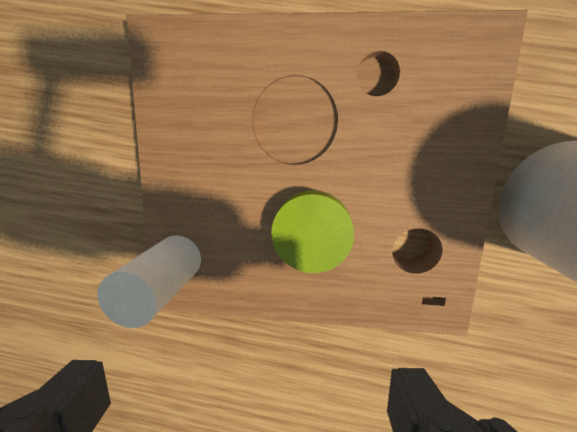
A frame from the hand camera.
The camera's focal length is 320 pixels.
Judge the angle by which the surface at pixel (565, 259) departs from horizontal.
90°.

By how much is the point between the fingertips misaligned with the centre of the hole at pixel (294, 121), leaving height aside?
9.6cm.

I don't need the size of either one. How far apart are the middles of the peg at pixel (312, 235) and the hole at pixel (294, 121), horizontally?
6.6cm.

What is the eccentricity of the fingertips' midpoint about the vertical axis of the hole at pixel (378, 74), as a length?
13.2cm.

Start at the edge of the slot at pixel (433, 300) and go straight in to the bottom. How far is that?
0.8cm.

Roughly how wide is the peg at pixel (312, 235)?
4.9cm.

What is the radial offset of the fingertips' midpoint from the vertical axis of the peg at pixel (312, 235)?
3.6cm.

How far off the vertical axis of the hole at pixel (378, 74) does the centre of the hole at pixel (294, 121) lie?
5.3cm.

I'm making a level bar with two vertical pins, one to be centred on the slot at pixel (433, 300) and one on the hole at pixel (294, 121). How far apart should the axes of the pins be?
14.4cm.

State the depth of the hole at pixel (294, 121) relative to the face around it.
0.4cm.

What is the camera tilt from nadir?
15°.

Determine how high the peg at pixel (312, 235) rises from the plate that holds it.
1.5cm.

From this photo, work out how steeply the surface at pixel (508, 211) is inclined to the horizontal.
90°.

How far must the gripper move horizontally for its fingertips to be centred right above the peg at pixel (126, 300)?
7.2cm.

